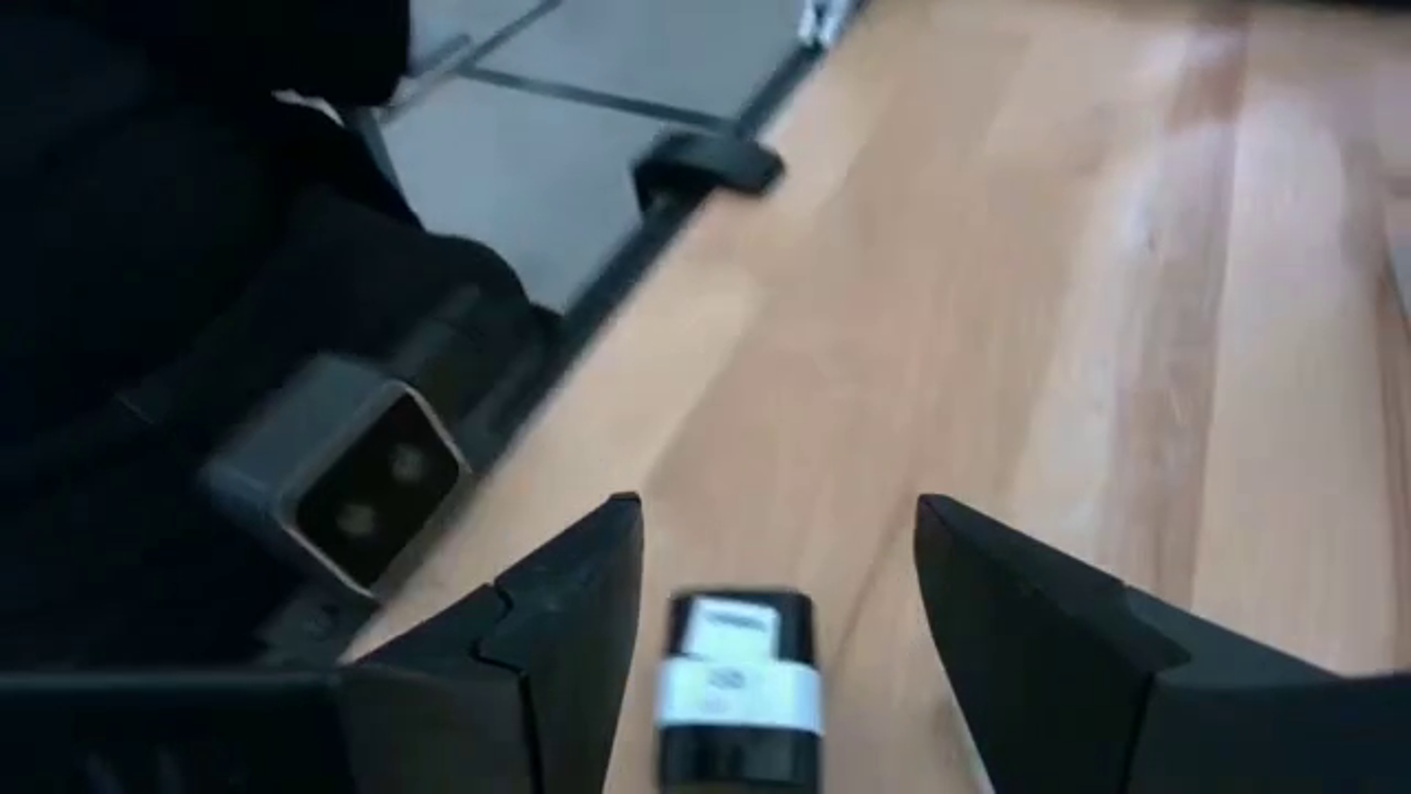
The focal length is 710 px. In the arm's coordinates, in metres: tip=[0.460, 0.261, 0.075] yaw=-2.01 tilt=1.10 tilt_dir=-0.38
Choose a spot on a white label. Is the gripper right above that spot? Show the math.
White label: pixel (713, 693)
Where the gripper would land: (784, 641)
Error right in the image ≈ -0.014 m
Error up in the image ≈ -0.010 m
Image right, in the arm's axes = (cos(yaw), sin(yaw)) = (cos(-2.01), sin(-2.01)) = (-0.425, -0.905)
Image up, in the arm's axes = (-sin(yaw), cos(yaw)) = (0.905, -0.425)
Move = error right × image right + error up × image up = -0.014 × (-0.425, -0.905) + (-0.010) × (0.905, -0.425) = (-0.003, 0.017) m
New position = tip + move = (0.460, 0.261) + (-0.003, 0.017) = (0.457, 0.278) m
Length of the move = √((-0.003)² + 0.017²) = 0.017 m
Lined up (within 0.02 m)? 0.017 < 0.02, so yes
